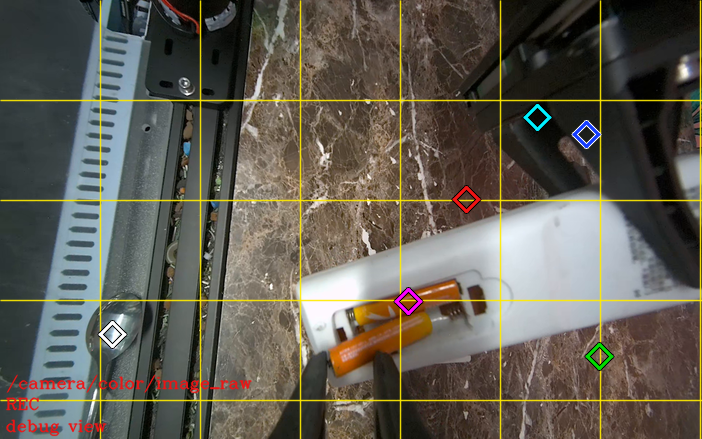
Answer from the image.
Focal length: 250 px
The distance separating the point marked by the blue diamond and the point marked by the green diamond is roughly thirty-nine centimetres.
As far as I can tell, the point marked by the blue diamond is eight centimetres from the camera.
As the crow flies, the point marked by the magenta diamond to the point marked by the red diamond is twenty-four centimetres.
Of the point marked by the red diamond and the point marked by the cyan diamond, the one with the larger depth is the point marked by the red diamond.
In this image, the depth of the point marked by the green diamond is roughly thirty-two centimetres.
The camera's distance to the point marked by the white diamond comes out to twenty centimetres.
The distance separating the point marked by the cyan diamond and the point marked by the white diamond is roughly thirty-one centimetres.
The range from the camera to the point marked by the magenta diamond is ten centimetres.
